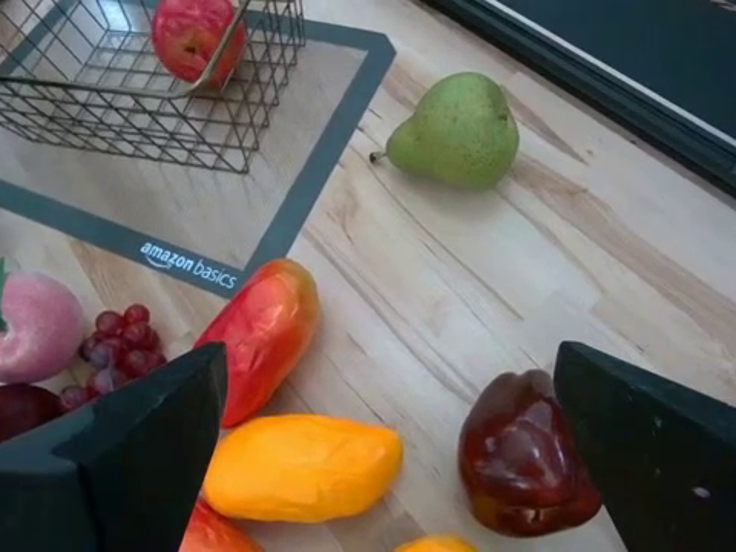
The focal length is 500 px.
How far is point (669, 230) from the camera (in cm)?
34.9
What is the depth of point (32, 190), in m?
0.46
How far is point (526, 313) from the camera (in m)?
0.34
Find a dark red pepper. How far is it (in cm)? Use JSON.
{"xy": [534, 497], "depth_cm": 23.4}
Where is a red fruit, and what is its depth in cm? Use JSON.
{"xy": [108, 319], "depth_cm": 34.6}
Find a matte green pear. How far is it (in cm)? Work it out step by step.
Position in the image: (453, 144)
Edges: (419, 103), (505, 173)
Size in pixels = √((505 − 419)² + (173 − 103)²) = 111 px
True size ≈ 7.7 cm
Depth = focal length × true size / size in pixels = 500 × 7.7 / 111 = 34.7 cm
